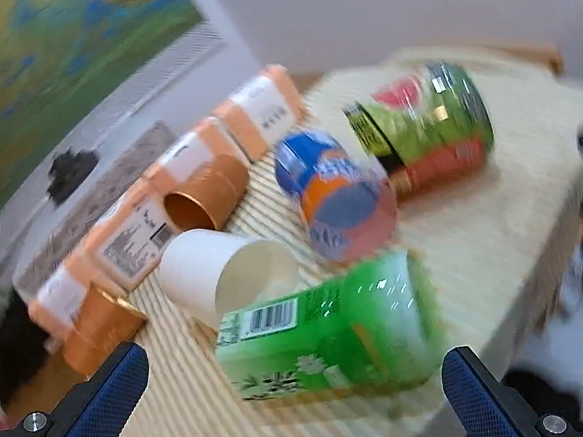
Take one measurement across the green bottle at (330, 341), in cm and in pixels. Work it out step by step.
True span ≈ 5.5 cm
Edges: (311, 288), (348, 387)
Span in pixels = sqrt((348 - 311)^2 + (387 - 288)^2) = 106 px
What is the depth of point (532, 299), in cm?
19.9
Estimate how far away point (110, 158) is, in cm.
103.2
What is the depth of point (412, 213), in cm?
27.0
